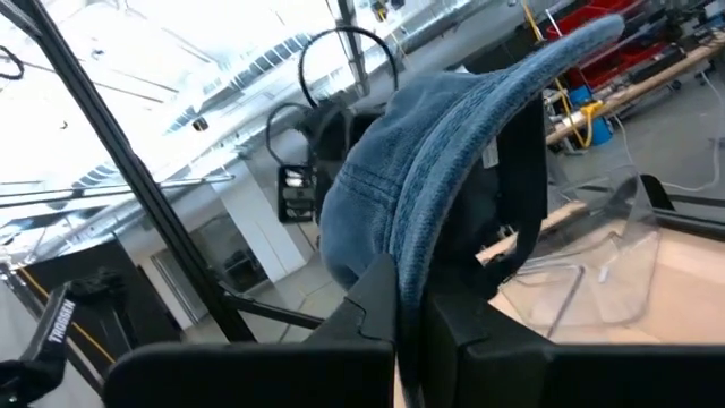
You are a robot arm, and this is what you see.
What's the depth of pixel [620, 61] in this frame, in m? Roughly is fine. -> Roughly 4.09 m from the viewpoint.
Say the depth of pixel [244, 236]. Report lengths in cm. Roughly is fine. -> The depth is 518 cm.
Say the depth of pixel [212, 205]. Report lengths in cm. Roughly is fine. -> Roughly 516 cm.
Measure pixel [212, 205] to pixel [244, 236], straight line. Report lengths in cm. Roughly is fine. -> They're about 62 cm apart.
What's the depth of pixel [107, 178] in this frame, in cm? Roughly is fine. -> Close to 419 cm.
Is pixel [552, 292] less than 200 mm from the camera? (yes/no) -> no
